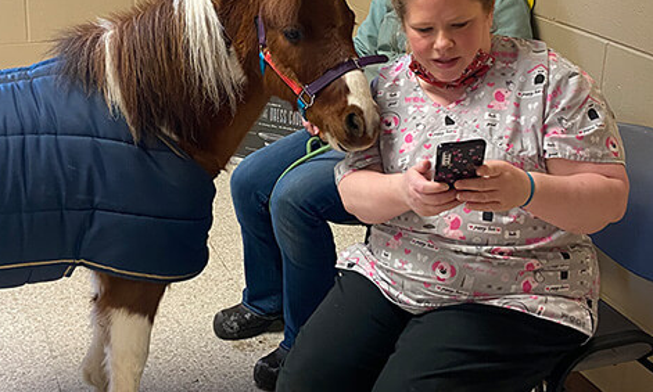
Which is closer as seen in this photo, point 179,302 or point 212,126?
point 212,126

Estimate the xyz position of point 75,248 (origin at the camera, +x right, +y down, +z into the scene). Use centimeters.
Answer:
(-52, 11, 177)

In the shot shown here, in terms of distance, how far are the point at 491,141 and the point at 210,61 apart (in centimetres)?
61

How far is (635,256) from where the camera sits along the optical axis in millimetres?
1761

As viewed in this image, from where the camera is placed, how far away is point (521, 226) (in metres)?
1.48

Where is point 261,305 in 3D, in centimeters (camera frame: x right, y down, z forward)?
(-19, 31, 246)

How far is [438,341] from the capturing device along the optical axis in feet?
4.78

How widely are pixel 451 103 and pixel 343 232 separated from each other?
5.71 feet

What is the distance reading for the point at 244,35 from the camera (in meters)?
1.75

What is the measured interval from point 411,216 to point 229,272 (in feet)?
4.78

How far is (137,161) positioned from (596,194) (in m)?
0.90

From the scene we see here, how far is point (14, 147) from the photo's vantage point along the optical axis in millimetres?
1678

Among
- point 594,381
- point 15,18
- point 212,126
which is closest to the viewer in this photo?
point 212,126

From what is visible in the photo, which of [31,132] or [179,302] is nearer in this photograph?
[31,132]

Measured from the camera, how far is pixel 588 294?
5.06 ft

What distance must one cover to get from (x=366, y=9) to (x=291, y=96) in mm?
1855

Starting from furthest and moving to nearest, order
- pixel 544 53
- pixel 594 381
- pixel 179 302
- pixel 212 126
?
pixel 179 302, pixel 594 381, pixel 212 126, pixel 544 53

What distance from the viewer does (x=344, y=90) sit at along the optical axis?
1.61m

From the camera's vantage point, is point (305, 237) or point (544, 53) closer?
point (544, 53)

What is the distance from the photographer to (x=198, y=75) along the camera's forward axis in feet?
5.76

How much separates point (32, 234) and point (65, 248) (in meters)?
0.08

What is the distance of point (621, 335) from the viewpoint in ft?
5.27

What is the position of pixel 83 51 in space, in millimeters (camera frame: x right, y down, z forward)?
(-513, -305, 1798)
